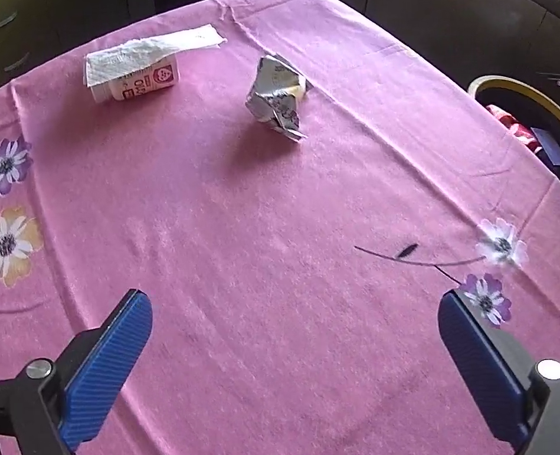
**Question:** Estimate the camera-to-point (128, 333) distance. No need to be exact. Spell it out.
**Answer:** ten centimetres

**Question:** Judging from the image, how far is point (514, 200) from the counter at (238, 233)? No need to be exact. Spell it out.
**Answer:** twenty-three centimetres

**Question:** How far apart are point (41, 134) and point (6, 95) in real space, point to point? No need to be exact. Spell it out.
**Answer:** eight centimetres

